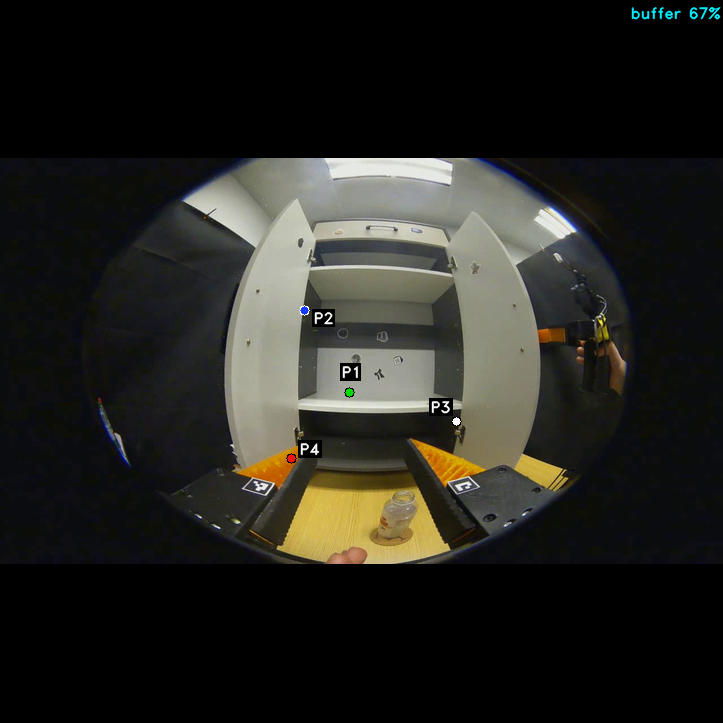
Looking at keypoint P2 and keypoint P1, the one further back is keypoint P1.
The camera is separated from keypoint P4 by 11.1 cm.
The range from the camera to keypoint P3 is 46.9 cm.
